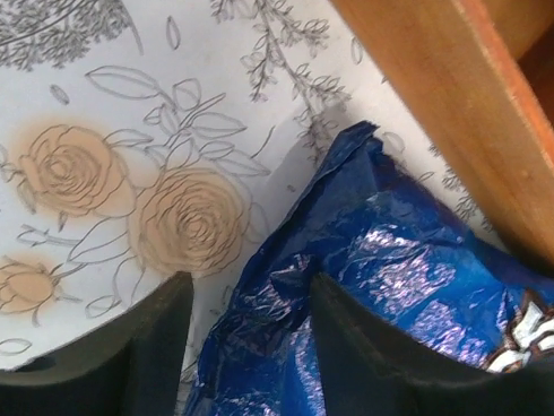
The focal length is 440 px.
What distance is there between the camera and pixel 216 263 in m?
0.15

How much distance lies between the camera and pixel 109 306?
0.464 feet

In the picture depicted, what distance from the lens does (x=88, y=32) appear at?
12.2 cm

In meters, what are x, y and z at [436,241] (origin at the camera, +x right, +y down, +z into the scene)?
(0.055, 0.011, 0.154)

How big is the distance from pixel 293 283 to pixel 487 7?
121mm

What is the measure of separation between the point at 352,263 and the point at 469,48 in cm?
7.1

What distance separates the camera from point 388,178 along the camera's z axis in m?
0.15

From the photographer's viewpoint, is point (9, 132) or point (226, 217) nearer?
point (9, 132)

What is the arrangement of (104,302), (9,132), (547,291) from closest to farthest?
(9,132), (104,302), (547,291)

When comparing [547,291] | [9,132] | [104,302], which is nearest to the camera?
[9,132]

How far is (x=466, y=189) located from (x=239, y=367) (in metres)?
0.12

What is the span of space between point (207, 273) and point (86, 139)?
0.190 feet

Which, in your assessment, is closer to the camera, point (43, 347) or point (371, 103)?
point (43, 347)

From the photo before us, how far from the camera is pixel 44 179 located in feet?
0.41

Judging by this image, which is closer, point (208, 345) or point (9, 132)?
point (9, 132)

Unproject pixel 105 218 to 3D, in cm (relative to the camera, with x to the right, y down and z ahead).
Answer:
(-5.3, 0.3, 13.5)

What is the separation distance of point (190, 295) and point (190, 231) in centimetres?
2.1

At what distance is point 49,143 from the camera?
0.12 metres

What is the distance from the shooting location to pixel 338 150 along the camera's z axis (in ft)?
0.49

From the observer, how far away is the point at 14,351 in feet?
0.44

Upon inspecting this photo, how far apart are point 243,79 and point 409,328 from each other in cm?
10.0

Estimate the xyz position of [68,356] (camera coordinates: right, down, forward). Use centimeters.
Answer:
(-3.7, 2.6, 7.6)

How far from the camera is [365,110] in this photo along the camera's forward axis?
159 millimetres
